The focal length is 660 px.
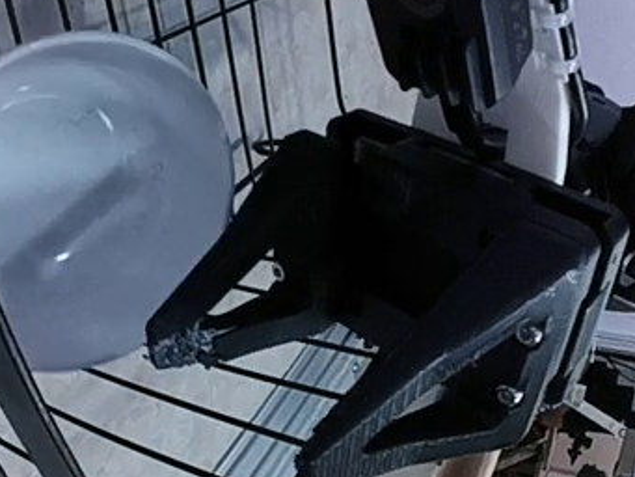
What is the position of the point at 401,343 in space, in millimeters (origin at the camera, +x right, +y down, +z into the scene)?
(18, 23, 141)

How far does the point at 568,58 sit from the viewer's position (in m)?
0.15

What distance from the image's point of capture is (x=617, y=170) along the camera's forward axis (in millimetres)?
213

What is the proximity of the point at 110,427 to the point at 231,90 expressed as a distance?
0.21 meters

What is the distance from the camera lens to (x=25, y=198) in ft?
0.83

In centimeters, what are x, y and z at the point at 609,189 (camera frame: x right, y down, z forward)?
(10.3, -1.6, 21.7)

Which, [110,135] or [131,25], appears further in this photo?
[131,25]

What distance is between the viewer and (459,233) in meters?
0.17

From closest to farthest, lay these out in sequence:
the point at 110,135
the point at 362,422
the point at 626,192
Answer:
1. the point at 362,422
2. the point at 626,192
3. the point at 110,135

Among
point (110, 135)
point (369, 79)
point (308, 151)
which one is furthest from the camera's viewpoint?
point (369, 79)

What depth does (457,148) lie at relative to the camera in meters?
0.18

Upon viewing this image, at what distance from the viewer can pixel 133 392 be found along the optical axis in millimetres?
346

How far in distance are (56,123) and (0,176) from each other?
0.03 metres

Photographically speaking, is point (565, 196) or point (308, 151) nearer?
point (565, 196)

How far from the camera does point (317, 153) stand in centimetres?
18.9

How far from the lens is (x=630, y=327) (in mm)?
805

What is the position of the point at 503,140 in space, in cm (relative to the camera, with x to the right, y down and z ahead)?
(5.1, -2.6, 17.5)

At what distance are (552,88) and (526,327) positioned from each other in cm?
6.1

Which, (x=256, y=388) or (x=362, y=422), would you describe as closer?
(x=362, y=422)

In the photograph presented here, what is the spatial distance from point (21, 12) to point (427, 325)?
212 millimetres

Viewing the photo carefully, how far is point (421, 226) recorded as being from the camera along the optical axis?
0.602 feet

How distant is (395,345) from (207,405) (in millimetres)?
298

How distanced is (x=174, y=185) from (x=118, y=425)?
142mm
